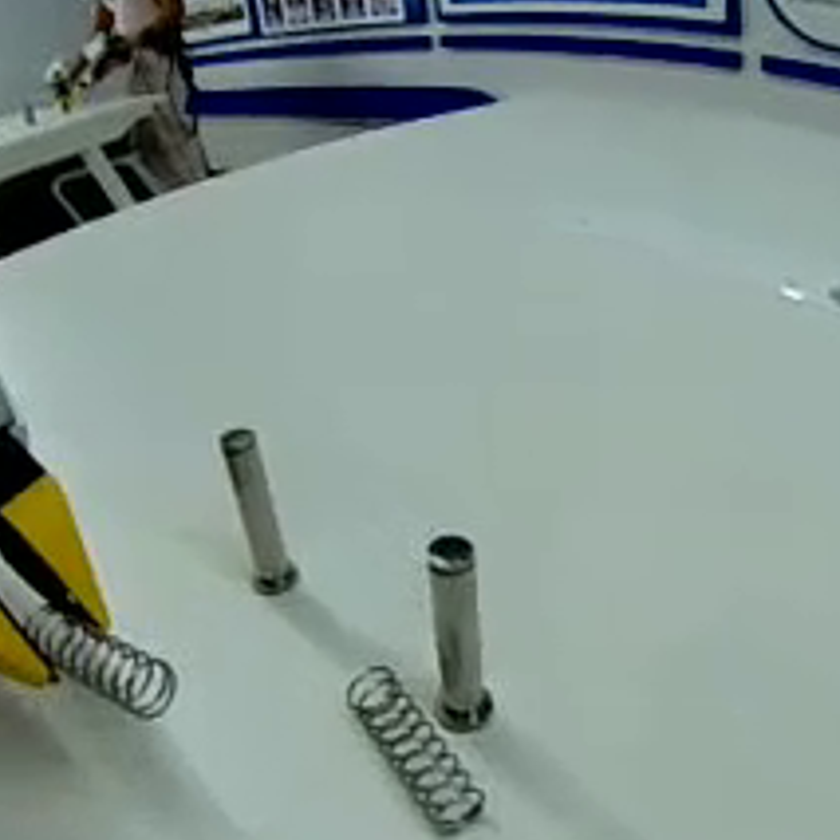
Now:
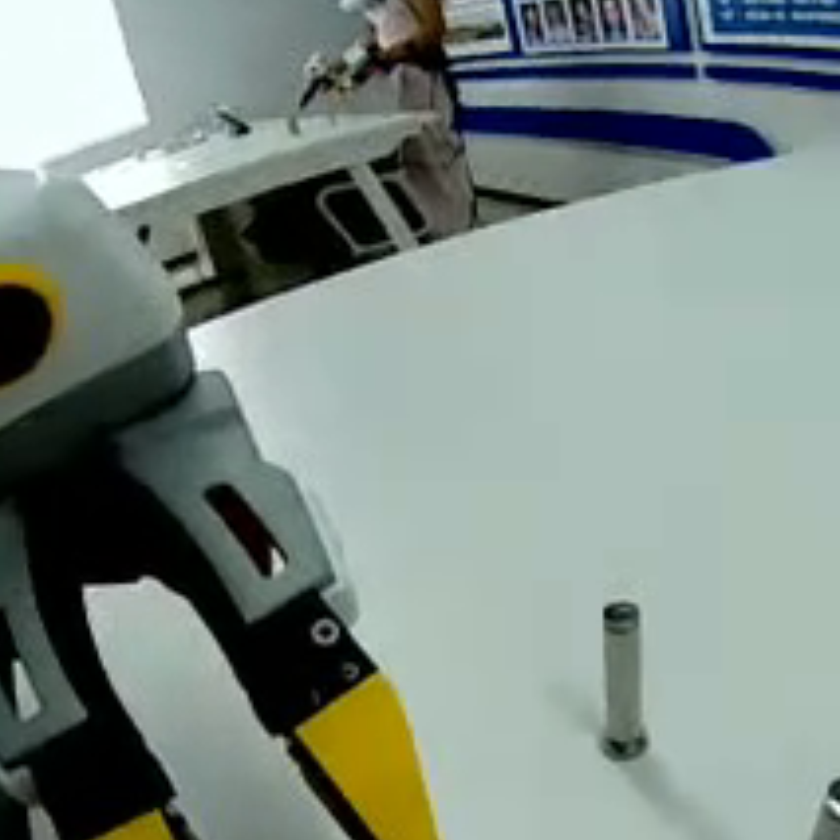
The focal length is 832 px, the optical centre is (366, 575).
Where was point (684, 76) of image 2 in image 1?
[419, 48]
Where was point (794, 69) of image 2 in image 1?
[529, 34]
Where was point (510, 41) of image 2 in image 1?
[249, 23]
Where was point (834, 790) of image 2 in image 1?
[434, 547]
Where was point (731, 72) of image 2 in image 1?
[466, 41]
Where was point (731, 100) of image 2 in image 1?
[465, 67]
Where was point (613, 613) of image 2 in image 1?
[229, 438]
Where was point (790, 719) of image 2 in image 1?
hidden
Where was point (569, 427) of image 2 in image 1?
[246, 336]
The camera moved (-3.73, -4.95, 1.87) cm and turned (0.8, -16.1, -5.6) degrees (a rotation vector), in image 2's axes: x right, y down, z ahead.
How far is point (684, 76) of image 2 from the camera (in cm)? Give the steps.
Match in image 1: (419, 48)
Lens distortion: too large to triangulate
Depth ~ 246.5 cm
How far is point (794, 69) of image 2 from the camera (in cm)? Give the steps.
Match in image 1: (529, 34)
Lens distortion: too large to triangulate
Depth ~ 200.6 cm
